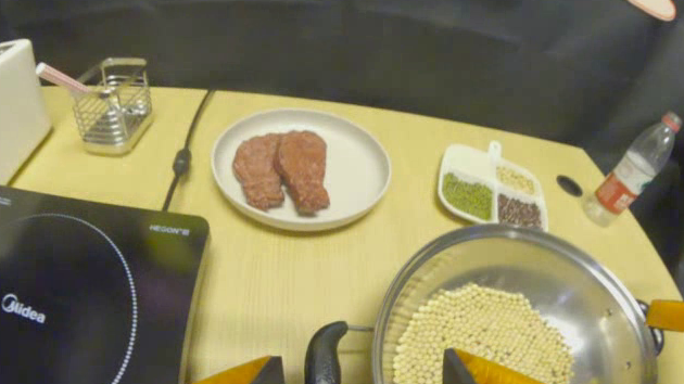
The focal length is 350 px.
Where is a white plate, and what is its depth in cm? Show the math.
Location: (358, 163)
Opposite edges: (212, 169), (390, 169)
Size in pixels = 390 − 212 = 178 px
True size ≈ 21.3 cm
Depth = focal length × true size / size in pixels = 350 × 21.3 / 178 = 41.9 cm
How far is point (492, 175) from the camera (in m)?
0.480
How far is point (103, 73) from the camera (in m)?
0.355
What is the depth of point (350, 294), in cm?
30.5
